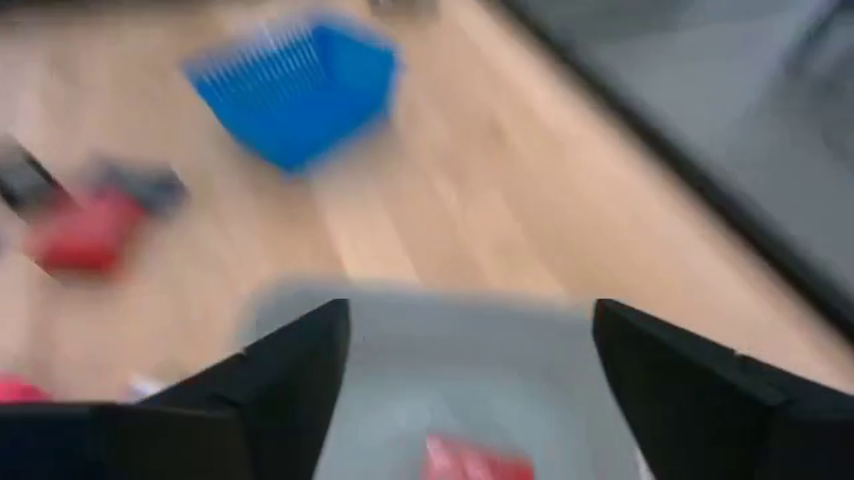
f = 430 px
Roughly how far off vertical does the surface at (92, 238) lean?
85 degrees.
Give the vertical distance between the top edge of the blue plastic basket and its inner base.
0.055 m.
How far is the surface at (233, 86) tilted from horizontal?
82 degrees.
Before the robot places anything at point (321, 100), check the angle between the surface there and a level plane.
2 degrees.
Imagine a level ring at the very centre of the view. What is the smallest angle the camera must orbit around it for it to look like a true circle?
38 degrees.
